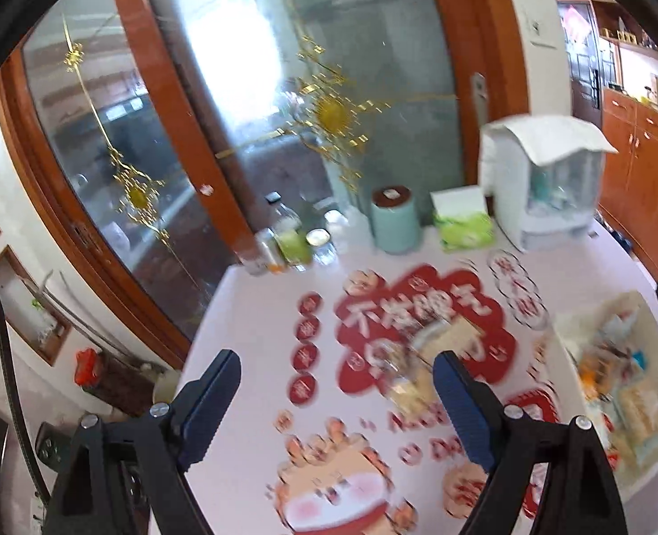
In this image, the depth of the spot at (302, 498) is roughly 30 centimeters.
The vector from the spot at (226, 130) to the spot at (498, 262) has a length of 70 centimeters.
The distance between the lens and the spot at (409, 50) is 44 centimeters.
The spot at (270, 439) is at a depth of 39 centimeters.
